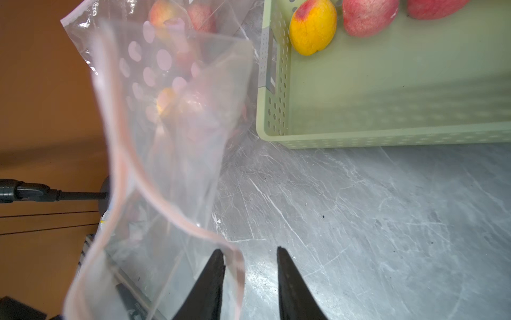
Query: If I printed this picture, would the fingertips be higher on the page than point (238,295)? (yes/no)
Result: Yes
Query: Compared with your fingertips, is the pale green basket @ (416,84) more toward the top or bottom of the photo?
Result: Top
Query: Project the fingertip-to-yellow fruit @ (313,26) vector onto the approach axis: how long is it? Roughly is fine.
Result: 0.22 metres
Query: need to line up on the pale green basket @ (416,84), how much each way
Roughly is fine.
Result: 0.19 metres right; 0.06 metres up
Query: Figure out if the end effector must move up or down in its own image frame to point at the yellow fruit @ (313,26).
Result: Up
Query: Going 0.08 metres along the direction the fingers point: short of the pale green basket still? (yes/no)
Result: Yes
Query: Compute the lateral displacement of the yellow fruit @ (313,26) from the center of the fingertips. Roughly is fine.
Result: 0.08 metres right
